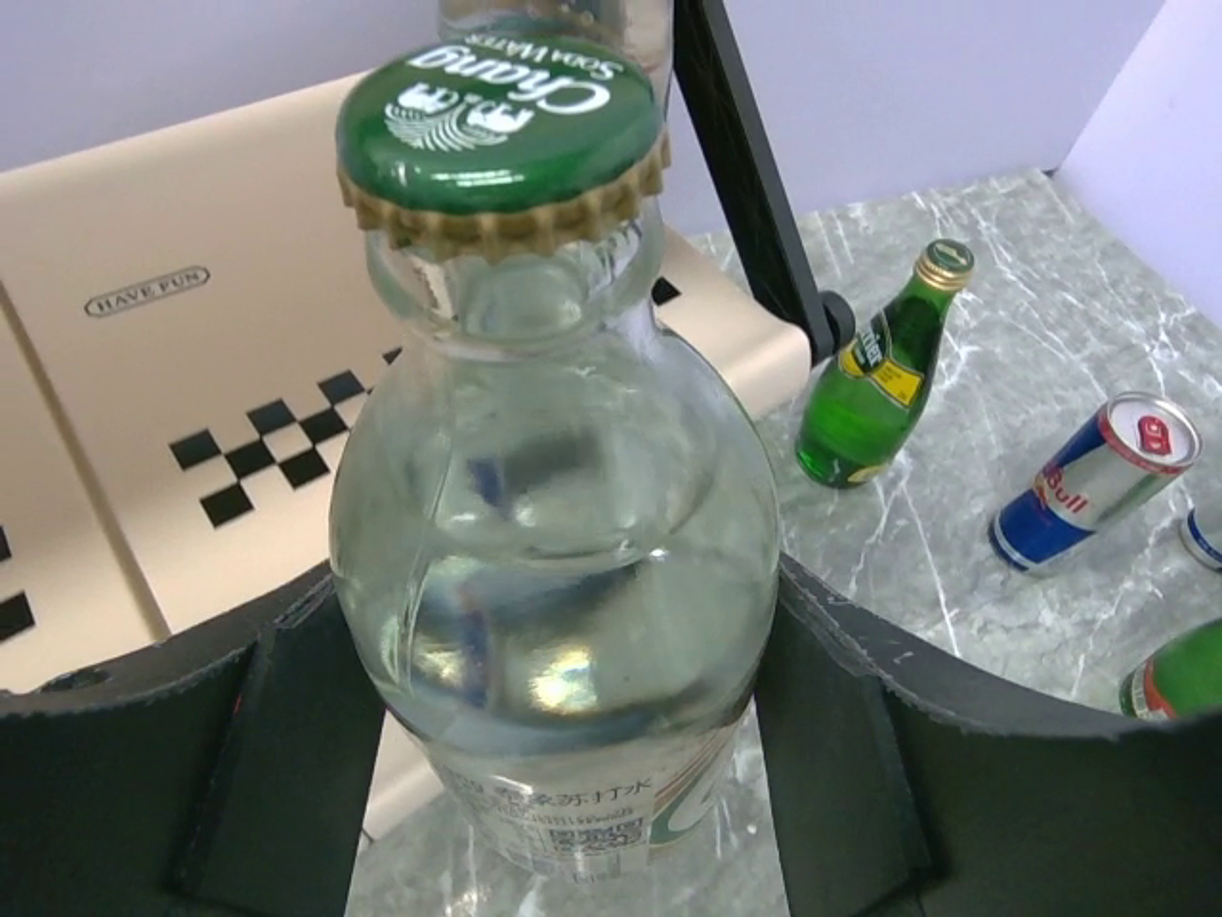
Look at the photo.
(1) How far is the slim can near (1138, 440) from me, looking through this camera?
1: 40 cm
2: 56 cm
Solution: 1
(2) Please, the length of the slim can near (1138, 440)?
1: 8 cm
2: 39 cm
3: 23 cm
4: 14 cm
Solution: 4
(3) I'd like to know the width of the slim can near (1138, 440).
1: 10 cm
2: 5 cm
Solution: 2
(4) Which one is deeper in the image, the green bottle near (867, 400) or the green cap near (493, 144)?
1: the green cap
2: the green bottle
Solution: 2
